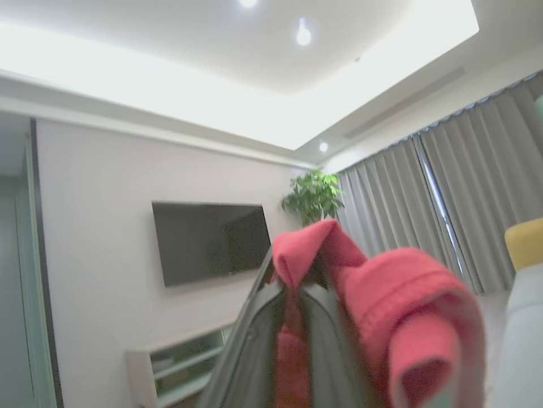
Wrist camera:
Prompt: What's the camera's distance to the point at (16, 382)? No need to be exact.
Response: 75 in.

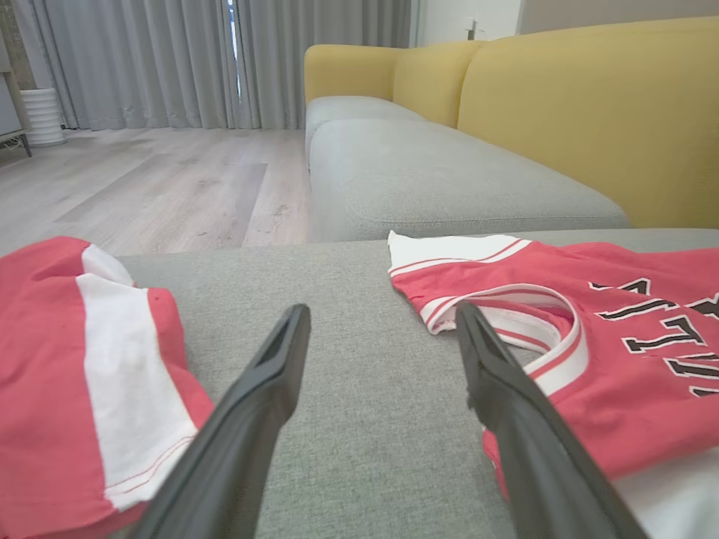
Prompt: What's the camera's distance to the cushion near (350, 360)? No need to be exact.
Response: 9 in.

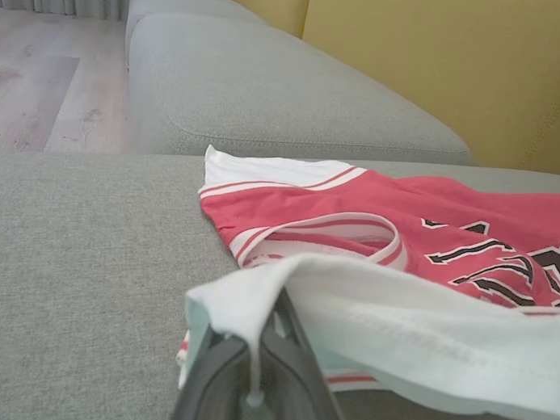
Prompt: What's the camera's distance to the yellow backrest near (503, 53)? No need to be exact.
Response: 29 in.

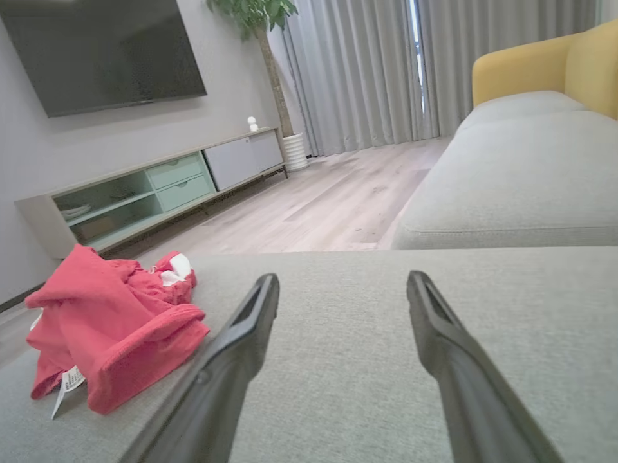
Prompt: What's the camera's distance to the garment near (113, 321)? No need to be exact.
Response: 12 in.

